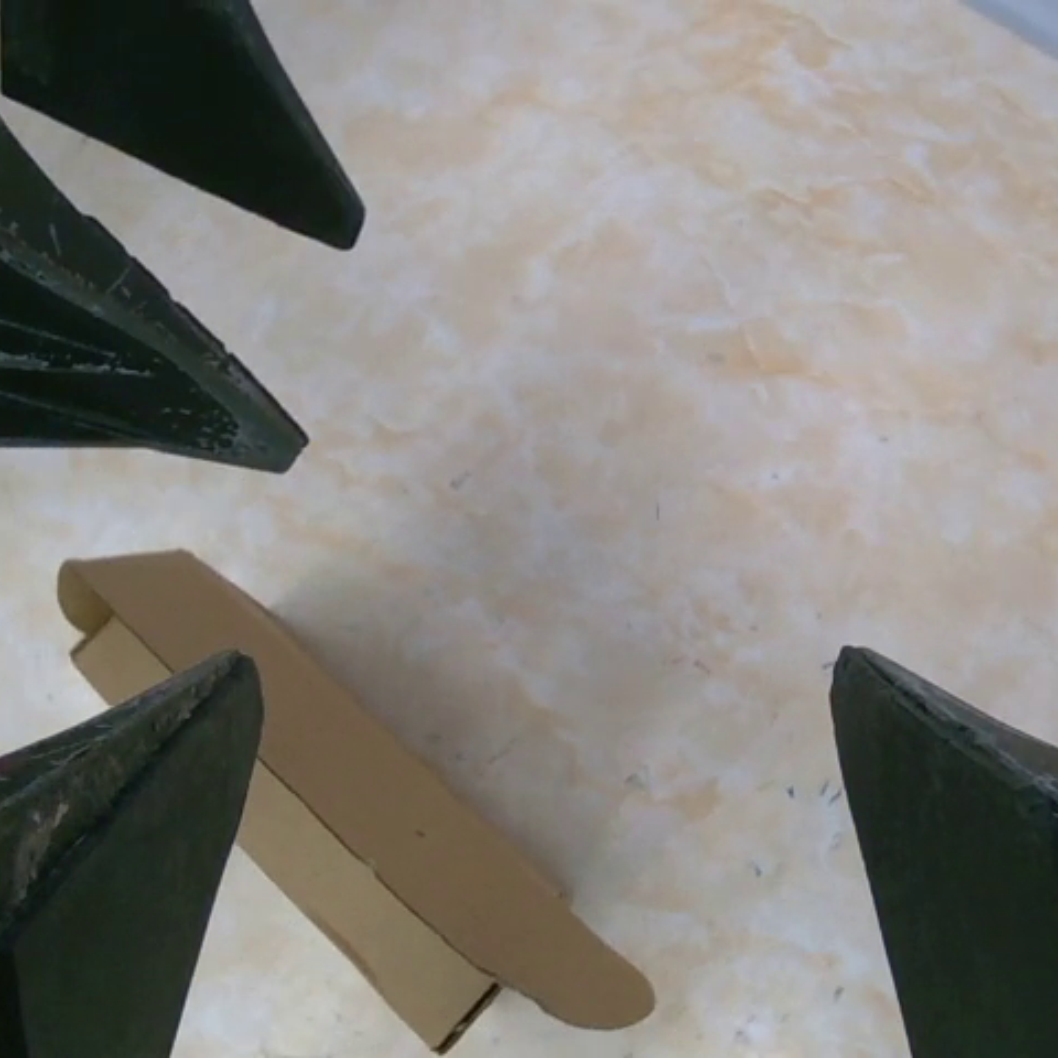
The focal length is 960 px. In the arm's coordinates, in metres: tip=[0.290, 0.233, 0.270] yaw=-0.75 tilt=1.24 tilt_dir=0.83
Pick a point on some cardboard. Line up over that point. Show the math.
Cardboard: at (430, 902)
Going straight down, the gripper lands at: (560, 815)
Gap right in the picture ≈ -0.034 m
Gap up in the picture ≈ -0.034 m
Picture right, in the arm's axes = (cos(yaw), sin(yaw)) = (cos(-0.75), sin(-0.75)) = (0.732, -0.682)
Picture up, in the arm's axes = (-sin(yaw), cos(yaw)) = (0.682, 0.732)
Move = gap right * picture right + gap up * picture up = -0.034 * (0.732, -0.682) + (-0.034) * (0.682, 0.732) = (-0.048, -0.002) m
New position = tip + move = (0.290, 0.233) + (-0.048, -0.002) = (0.242, 0.231) m
Distance to move = sqrt((-0.048)^2 + (-0.002)^2) = 0.048 m
Lined up to begin with (within 0.02 m)? 0.048 >= 0.02, so no
